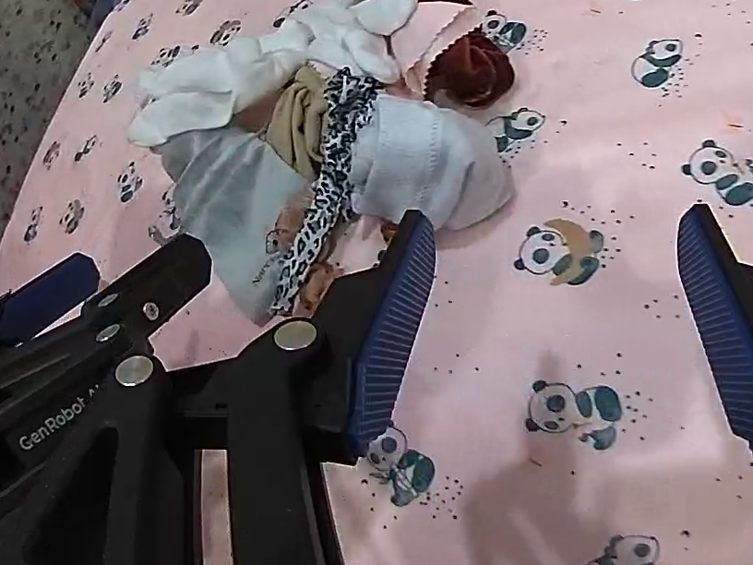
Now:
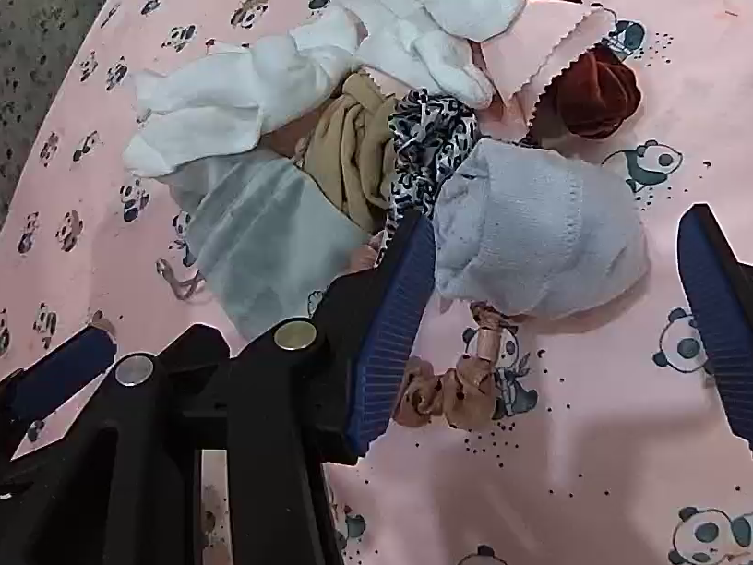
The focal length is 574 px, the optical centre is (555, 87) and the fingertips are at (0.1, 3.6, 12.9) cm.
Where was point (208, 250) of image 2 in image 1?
[190, 204]
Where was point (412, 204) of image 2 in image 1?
[338, 150]
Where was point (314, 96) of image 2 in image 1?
[273, 81]
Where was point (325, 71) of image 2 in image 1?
[282, 64]
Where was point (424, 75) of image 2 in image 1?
[350, 61]
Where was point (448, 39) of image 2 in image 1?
[368, 35]
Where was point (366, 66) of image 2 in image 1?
[312, 60]
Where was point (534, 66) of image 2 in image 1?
[423, 48]
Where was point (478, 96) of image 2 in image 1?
[388, 74]
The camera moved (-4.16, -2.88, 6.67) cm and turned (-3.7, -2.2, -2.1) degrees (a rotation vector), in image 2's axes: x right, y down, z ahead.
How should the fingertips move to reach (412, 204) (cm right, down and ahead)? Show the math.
In image 1: (338, 150)
Lens distortion: small
With the camera's turn undone = (338, 150) rotated by (3.7, 2.2, 2.1) degrees = (362, 105)
Parallax in y = 105 - 204 = -99 px
Pixels from centre = 105 - 87 = 18 px
Depth = (focal length * move down - pixels from centre * move ahead) / parallax = (574 * (-2.88) - 18 * 6.67) / (-99) = (-1653.12 - 120.06) / (-99) = -1773.18 / (-99) = 17.9 cm
Right of the camera ~ -4.6 cm
Down from the camera ~ 3.8 cm
Offset = (right, down, depth) - fingertips = (-4.6, 3.8, 17.9) - (0.1, 3.6, 12.9) = (-4.7, 0.2, 5.0) cm
Between the fingers? no
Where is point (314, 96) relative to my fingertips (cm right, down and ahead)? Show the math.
In image 1: (273, 81)
Lens distortion: large, but it has little effect on this depth
With the camera's turn undone = (273, 81) rotated by (3.7, 2.2, 2.1) degrees = (300, 34)
Parallax in y = 34 - 96 = -62 px
Pixels from centre = 34 - 87 = -53 px
Depth = (focal length * move down - pixels from centre * move ahead) / parallax = (574 * (-2.88) - (-53) * 6.67) / (-62) = (-1653.12 - (-353.51)) / (-62) = -1299.61 / (-62) = 21.0 cm
Right of the camera ~ -9.4 cm
Down from the camera ~ 0.4 cm
Offset = (right, down, depth) - fingertips = (-9.4, 0.4, 21.0) - (0.1, 3.6, 12.9) = (-9.5, -3.2, 8.1) cm
Between the fingers? no
